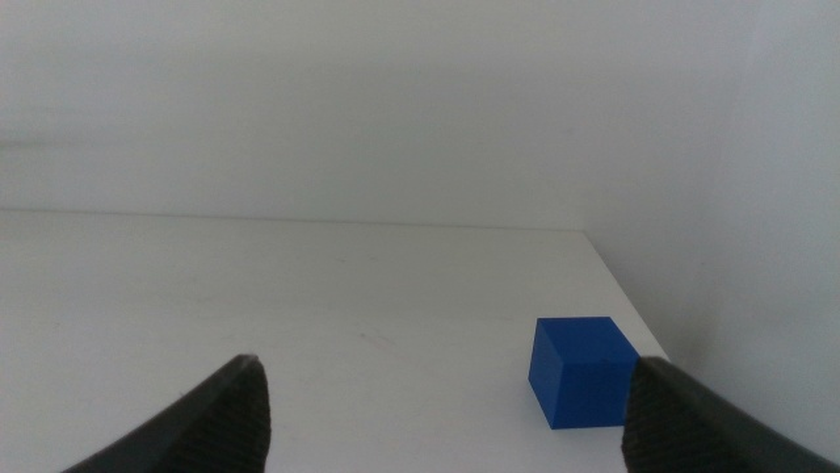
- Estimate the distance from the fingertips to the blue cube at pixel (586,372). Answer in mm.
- 259 mm from the fingertips.
